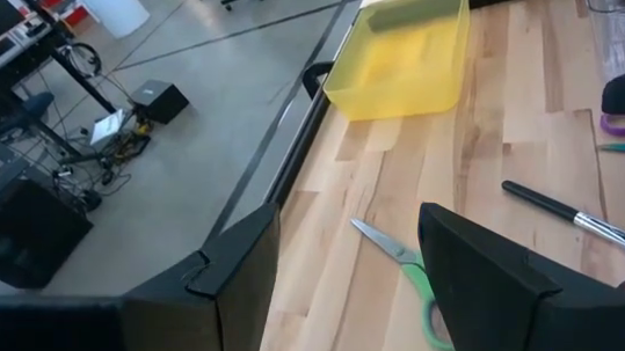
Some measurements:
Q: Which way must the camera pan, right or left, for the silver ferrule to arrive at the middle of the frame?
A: Right
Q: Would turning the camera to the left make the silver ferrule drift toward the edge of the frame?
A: Yes
